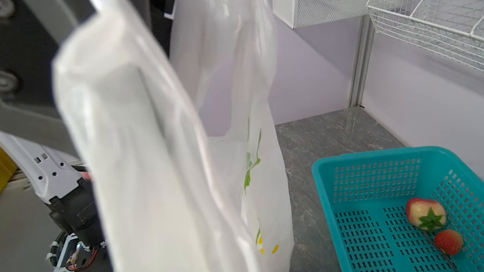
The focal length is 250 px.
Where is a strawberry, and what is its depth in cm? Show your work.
Pixel: (426, 210)
Endpoints: (424, 229), (428, 199)
Size in pixels = sqrt((428 - 424)**2 + (229 - 199)**2) = 30 px
Physical size ~ 5.1 cm
Depth = focal length * physical size / size in pixels = 250 * 5.1 / 30 = 42.5 cm
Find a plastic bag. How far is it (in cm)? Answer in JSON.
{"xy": [164, 178], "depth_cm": 4.9}
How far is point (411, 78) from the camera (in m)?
0.630
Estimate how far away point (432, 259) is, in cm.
42.9
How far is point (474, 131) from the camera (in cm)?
50.4
